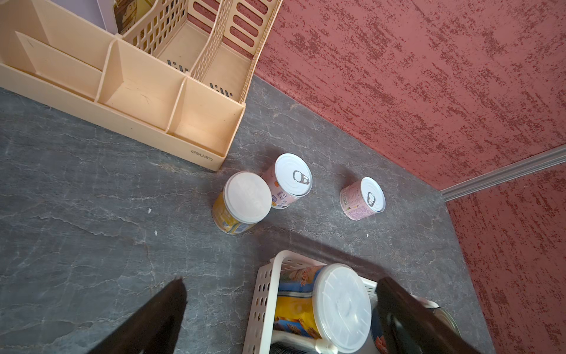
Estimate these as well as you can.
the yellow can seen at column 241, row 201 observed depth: 25cm
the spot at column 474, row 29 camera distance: 39cm
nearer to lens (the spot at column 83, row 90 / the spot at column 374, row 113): the spot at column 83, row 90
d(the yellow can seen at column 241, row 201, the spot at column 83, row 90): 25cm
